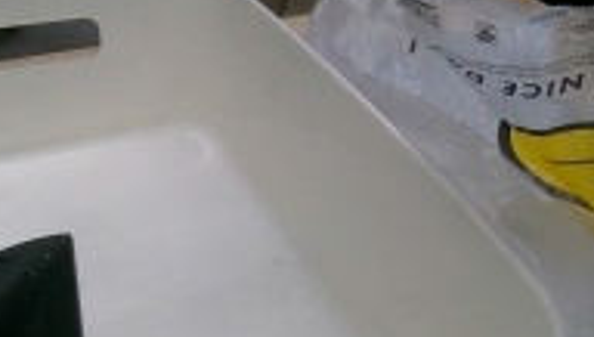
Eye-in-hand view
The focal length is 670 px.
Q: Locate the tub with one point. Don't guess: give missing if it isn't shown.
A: (140, 13)
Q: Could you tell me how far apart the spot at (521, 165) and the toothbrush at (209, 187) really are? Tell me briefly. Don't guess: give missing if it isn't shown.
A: missing
